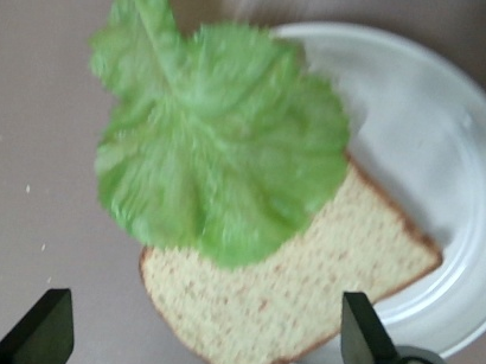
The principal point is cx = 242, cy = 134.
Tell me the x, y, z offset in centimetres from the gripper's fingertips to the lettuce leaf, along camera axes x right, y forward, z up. (0.0, 6.7, 4.6)
